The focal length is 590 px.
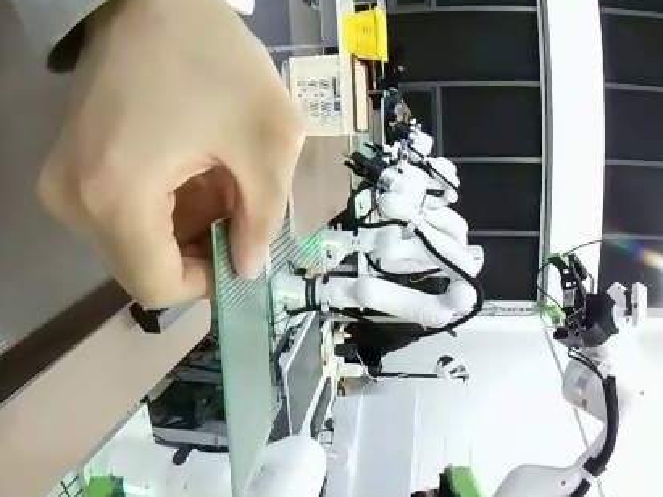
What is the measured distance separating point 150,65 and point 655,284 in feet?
22.802

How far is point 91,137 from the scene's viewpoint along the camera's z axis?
0.626 feet

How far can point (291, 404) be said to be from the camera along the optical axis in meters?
2.116

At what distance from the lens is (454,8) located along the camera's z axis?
584.2 centimetres

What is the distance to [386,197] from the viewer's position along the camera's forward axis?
206.8cm

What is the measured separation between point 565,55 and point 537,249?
7.118 ft

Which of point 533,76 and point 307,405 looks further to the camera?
point 533,76

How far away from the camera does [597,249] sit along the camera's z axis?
238.68 inches

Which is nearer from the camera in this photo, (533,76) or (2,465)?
(2,465)

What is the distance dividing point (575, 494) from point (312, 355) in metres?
1.614

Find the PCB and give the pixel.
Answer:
(247, 368)

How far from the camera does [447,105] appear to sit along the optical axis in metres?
6.151

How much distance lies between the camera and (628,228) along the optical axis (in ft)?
19.491

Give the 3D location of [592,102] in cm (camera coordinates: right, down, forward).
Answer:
(281.1, -159.9, 571.1)

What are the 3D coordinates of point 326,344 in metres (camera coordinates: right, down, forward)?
(-0.020, 0.453, 2.730)

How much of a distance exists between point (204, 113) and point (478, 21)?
6.345 m

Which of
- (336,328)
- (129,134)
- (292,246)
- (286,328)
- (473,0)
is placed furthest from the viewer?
(473,0)

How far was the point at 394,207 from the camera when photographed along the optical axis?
80.75 inches
